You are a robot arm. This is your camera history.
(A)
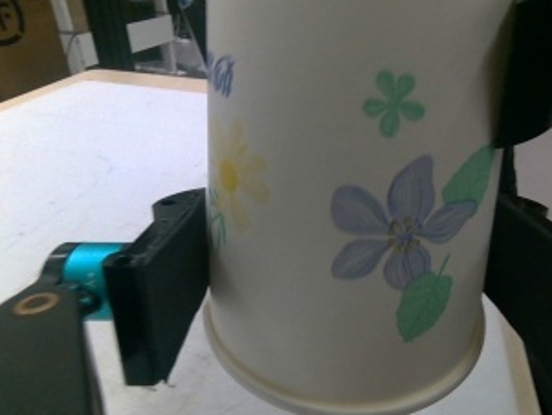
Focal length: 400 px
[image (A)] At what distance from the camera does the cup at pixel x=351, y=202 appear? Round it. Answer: 7 cm or so.
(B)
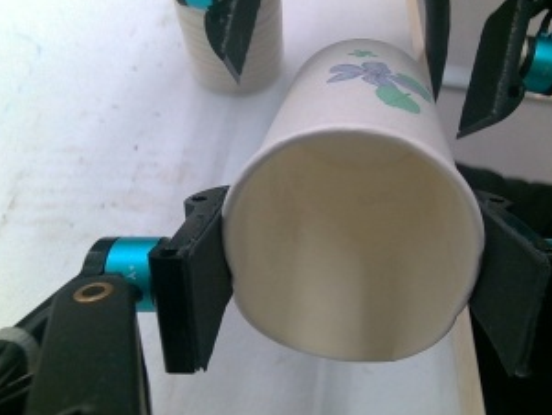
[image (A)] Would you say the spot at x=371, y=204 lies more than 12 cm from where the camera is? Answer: nope
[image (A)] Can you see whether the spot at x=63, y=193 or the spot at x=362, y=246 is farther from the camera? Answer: My answer is the spot at x=63, y=193.
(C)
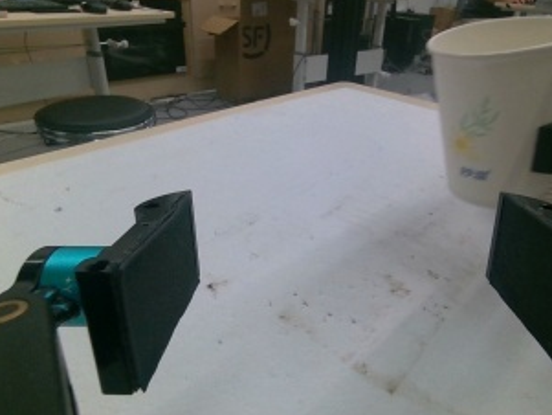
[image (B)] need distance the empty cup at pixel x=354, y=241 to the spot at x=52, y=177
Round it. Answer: Just about 22 cm.
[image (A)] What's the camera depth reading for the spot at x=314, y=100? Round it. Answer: Roughly 6 cm from the viewpoint.
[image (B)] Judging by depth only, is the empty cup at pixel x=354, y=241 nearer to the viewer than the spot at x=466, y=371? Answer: yep
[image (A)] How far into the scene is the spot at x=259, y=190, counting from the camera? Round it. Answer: Estimated at 7 cm.
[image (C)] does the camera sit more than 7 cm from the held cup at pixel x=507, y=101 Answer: yep
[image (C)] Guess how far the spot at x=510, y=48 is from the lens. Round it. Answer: Looks like 20 cm.
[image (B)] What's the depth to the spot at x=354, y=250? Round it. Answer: Around 12 cm.
